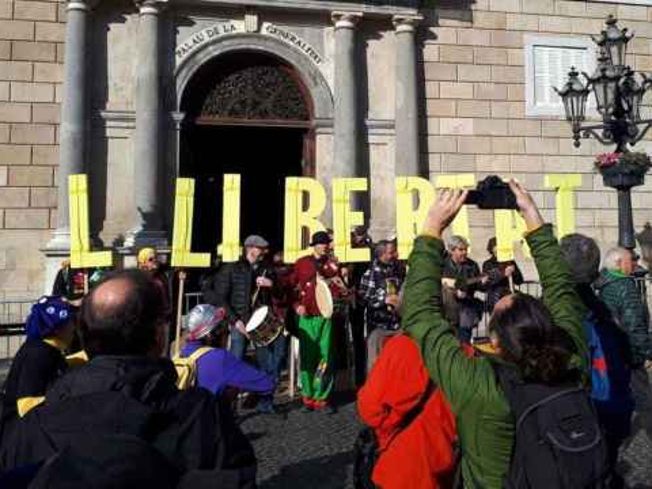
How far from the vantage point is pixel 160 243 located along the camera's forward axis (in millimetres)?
11383

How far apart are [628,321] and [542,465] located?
246 cm

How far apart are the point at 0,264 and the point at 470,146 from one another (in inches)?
372

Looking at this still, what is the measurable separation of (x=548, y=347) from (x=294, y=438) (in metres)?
4.67

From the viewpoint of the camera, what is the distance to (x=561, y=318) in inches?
102

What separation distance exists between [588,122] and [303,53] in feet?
21.6

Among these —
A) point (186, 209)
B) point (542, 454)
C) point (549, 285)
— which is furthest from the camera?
point (186, 209)

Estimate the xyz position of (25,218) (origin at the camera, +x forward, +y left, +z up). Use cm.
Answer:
(1158, 550, 49)

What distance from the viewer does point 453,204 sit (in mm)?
2308

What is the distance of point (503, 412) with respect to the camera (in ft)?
6.85

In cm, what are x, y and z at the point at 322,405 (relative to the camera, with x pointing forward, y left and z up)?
(756, 4, -199)

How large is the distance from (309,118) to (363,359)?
6103mm

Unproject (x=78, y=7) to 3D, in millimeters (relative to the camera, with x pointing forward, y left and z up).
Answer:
(11478, 4516, 4334)

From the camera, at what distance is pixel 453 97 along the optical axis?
42.8 ft

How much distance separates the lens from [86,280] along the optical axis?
9295mm

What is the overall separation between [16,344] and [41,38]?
5.64 meters

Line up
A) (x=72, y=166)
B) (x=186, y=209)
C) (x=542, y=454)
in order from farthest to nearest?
(x=72, y=166) → (x=186, y=209) → (x=542, y=454)

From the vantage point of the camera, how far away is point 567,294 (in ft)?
8.62

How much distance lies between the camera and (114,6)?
12020 mm

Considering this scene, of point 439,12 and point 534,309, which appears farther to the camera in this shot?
point 439,12

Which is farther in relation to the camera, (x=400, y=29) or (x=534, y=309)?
(x=400, y=29)

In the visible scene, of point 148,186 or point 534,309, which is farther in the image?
point 148,186

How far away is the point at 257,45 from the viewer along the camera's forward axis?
40.8 feet
